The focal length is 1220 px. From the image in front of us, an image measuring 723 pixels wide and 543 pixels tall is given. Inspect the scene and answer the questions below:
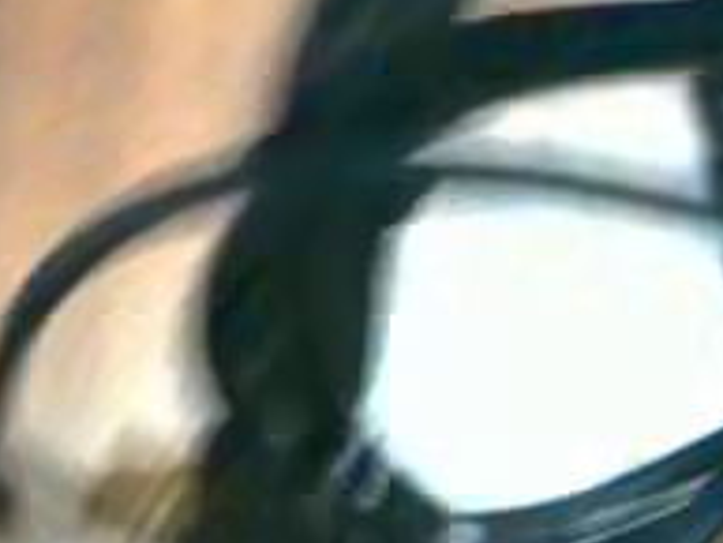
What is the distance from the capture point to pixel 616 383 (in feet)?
1.59

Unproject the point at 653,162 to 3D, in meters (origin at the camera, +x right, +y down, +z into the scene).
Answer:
(0.118, -0.046, 0.570)

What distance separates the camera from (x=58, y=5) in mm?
533

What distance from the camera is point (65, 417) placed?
401 millimetres

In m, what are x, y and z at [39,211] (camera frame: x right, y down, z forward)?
(-0.123, -0.023, 0.456)

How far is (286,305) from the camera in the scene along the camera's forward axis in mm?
158

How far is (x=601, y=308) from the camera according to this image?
505mm

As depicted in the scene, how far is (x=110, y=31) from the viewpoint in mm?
531

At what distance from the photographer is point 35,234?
17.60 inches

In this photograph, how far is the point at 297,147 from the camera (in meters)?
0.15
